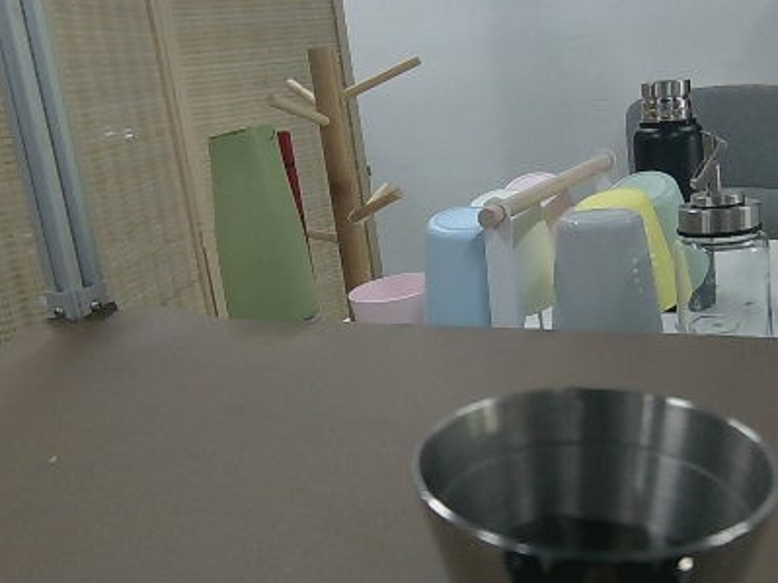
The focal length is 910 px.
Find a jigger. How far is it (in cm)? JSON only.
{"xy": [599, 513], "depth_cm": 18.0}
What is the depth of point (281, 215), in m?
0.690
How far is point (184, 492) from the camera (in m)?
0.389
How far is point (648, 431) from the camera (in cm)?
17.9
